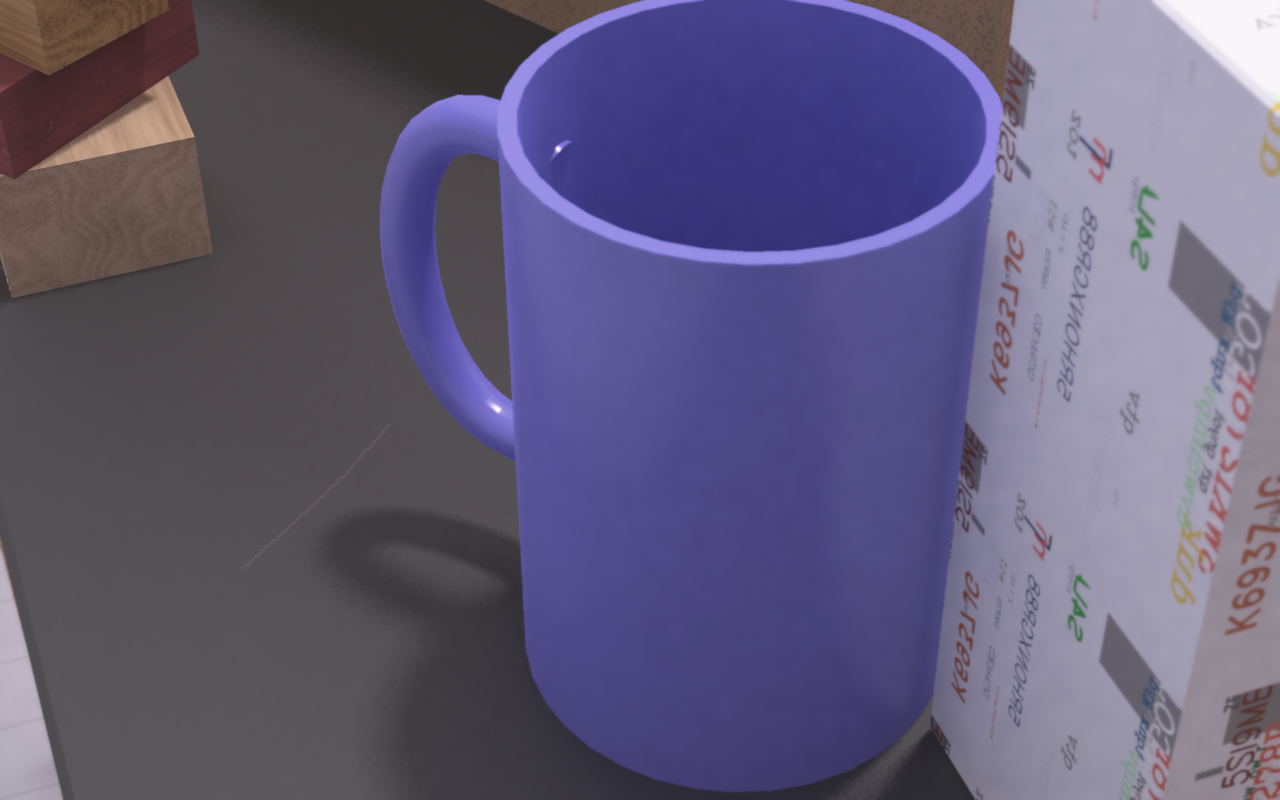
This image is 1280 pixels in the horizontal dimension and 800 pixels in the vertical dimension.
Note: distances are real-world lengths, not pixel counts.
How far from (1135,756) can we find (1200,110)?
10.2cm

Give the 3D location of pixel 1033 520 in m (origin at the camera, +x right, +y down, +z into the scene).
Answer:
(0.059, 0.018, 0.330)

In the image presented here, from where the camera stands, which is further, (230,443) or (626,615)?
(230,443)

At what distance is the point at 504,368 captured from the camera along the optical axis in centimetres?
47.2

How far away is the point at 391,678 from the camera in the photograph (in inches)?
15.83

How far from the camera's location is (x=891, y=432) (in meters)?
0.34

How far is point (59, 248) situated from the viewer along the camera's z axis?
0.49 m

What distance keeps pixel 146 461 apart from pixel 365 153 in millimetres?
119

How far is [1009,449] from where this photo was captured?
0.33 meters

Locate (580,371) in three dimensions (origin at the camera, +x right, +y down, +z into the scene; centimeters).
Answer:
(-0.9, -0.4, 33.4)

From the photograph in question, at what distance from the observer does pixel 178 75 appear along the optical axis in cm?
56.5

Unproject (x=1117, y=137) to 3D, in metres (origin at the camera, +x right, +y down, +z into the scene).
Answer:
(0.061, -0.033, 0.280)

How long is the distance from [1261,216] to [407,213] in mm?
178

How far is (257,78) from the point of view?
1.849ft

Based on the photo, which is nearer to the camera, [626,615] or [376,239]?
[626,615]

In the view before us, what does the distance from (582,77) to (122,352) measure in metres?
0.16

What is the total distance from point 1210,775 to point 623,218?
14.2 cm

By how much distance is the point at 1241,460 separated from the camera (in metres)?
0.27

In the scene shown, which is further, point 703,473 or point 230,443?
point 230,443

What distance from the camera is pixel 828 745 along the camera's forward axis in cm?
37.8

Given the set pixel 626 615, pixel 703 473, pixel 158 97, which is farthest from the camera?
pixel 158 97

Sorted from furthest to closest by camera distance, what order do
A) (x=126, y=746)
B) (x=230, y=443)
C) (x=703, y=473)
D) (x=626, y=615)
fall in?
(x=230, y=443) > (x=126, y=746) > (x=626, y=615) > (x=703, y=473)

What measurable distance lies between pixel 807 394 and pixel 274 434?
0.540 feet
